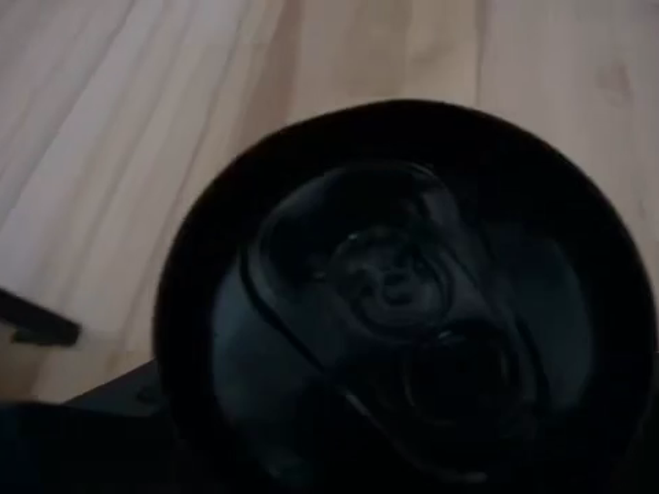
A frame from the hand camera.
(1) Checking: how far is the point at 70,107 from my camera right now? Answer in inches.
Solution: Somewhere near 12.0in.
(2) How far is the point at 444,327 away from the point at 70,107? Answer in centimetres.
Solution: Best guess: 32.0cm.
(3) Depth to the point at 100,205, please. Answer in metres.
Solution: Depth: 0.263m.
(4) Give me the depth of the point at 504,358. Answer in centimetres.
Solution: Somewhere near 6.1cm.
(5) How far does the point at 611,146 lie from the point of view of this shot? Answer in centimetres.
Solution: 23.5cm from the camera.
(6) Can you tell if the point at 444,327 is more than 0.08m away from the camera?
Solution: nope
